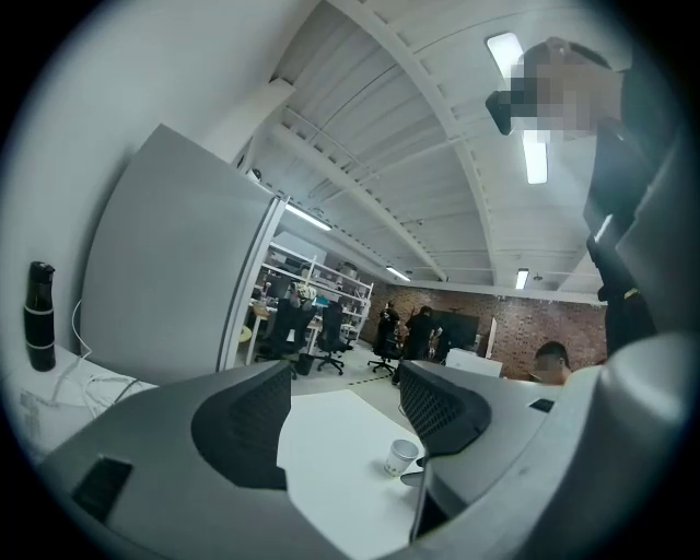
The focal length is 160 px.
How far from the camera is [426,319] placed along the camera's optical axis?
102.48 inches

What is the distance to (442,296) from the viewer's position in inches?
191.26

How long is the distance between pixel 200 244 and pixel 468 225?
3195 millimetres

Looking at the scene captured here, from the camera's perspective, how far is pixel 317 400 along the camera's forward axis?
2.005 feet

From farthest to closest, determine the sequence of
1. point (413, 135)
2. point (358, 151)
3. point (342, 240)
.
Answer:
point (342, 240), point (358, 151), point (413, 135)

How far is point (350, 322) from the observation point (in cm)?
447.2

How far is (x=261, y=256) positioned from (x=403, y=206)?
8.343 ft

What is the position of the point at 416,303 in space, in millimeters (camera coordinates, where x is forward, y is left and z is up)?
(5325, -2222, -824)

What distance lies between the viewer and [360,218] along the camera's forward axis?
3309 millimetres

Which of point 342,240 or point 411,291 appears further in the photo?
point 411,291

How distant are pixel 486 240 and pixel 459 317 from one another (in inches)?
88.22

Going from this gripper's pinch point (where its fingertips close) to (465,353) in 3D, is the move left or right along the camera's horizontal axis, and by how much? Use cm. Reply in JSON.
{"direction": "right", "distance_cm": 134.2}

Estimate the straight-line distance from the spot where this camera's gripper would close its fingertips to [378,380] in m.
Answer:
3.283

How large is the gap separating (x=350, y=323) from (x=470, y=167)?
4.134m

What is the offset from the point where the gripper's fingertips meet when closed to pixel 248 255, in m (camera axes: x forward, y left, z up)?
(0.433, 0.373, 0.139)

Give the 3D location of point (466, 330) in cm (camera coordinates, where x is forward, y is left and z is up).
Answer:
(344.3, -281.8, -125.7)

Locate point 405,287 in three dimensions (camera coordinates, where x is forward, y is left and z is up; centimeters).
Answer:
(589.1, -202.0, -29.6)

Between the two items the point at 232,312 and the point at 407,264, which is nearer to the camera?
the point at 232,312

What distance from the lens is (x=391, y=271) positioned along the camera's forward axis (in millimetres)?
5162

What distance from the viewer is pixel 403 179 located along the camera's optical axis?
1982mm

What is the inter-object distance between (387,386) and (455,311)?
9.018 ft

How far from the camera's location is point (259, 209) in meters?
0.545

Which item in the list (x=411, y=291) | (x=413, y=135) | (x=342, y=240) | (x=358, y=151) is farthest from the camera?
(x=411, y=291)

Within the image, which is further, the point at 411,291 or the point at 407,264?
the point at 411,291

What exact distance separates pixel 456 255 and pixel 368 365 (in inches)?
126.02

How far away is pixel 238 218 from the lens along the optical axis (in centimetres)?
49.7

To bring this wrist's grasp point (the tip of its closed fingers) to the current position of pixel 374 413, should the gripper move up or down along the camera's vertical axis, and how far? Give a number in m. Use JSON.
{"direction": "down", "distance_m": 0.540}
